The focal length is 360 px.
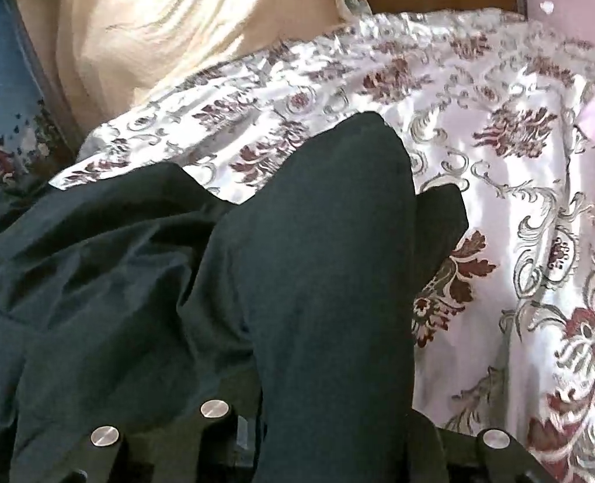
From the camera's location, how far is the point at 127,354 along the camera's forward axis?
0.147m

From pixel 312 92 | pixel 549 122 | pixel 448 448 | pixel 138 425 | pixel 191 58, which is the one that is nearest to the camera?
pixel 448 448

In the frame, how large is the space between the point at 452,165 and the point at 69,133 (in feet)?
4.655

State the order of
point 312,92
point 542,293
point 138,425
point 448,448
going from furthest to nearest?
point 312,92 > point 542,293 > point 138,425 > point 448,448

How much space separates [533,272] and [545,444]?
163 mm

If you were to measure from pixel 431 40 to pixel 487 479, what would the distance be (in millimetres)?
1196

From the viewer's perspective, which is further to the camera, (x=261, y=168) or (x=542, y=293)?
(x=261, y=168)

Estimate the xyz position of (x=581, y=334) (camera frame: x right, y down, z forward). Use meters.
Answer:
(0.233, 0.075, 0.218)

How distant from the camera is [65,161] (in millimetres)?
1163

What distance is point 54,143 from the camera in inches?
43.40

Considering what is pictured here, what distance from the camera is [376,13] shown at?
4.121 feet

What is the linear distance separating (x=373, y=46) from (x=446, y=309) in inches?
38.41

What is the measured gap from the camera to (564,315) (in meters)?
0.241

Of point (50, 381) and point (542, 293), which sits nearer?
point (50, 381)

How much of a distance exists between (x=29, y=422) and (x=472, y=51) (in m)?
1.019

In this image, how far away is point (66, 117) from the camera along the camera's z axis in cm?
119.6

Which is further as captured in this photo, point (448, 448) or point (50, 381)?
point (50, 381)

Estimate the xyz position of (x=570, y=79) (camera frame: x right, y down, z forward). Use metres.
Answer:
(0.570, -0.343, 0.532)

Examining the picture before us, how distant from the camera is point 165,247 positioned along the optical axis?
0.199 m

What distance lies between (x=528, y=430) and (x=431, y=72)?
70.3 centimetres

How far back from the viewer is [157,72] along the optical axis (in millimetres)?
1051

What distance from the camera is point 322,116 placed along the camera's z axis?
0.625m

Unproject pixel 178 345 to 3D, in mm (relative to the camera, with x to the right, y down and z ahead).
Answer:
(-54, 47, 153)
